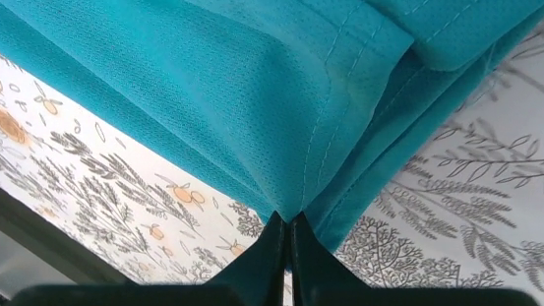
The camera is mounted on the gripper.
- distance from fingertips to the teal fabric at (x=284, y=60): 58 millimeters.
